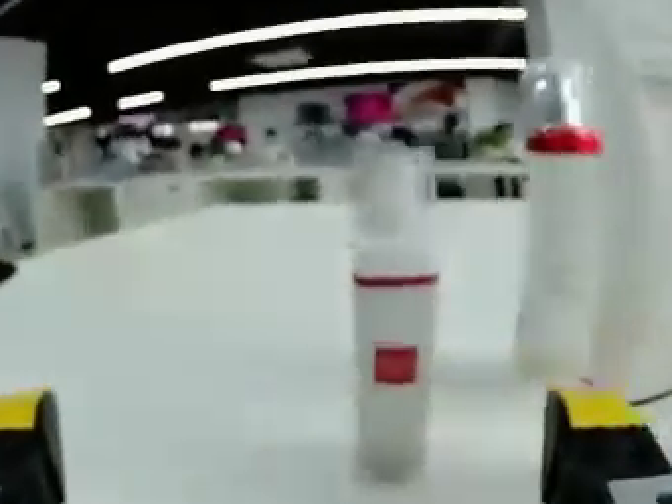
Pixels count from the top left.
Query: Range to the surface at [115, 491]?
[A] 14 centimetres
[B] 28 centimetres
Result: [A] 14 centimetres
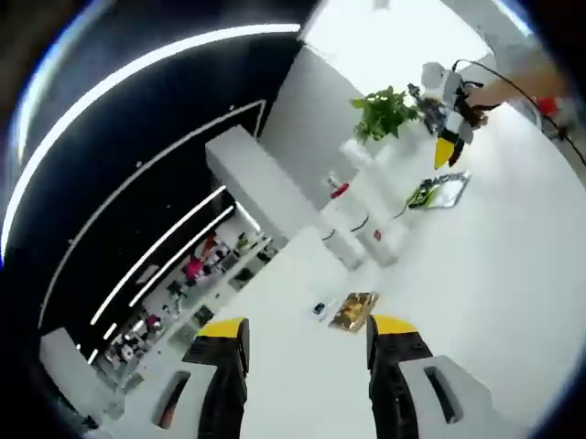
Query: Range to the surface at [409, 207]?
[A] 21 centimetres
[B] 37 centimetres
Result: [B] 37 centimetres
